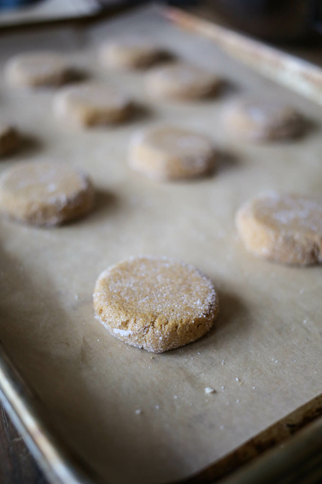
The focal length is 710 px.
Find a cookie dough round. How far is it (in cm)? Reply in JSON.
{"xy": [155, 303], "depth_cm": 31.2}
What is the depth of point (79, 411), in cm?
27.3
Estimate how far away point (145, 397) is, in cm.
28.2
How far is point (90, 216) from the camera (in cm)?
38.9
